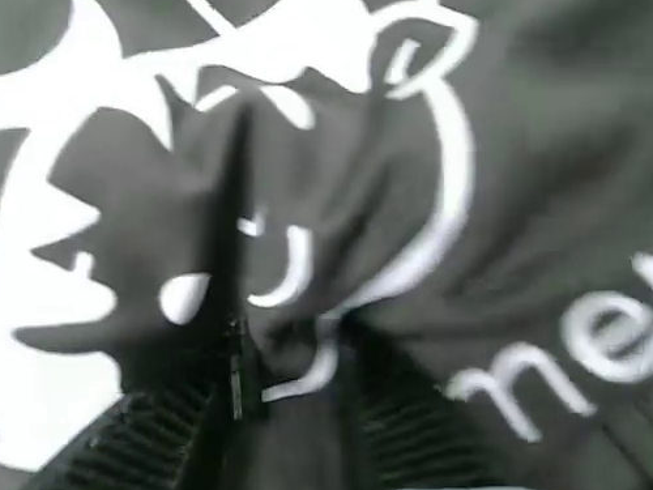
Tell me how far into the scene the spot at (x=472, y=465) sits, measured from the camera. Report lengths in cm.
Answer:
8.8 centimetres
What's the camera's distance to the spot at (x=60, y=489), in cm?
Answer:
8.1 centimetres
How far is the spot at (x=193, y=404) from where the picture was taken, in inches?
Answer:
3.9 inches
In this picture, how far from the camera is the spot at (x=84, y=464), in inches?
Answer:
3.4 inches
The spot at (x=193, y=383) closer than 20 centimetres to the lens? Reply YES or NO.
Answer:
YES
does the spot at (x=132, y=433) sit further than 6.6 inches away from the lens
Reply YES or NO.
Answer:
NO
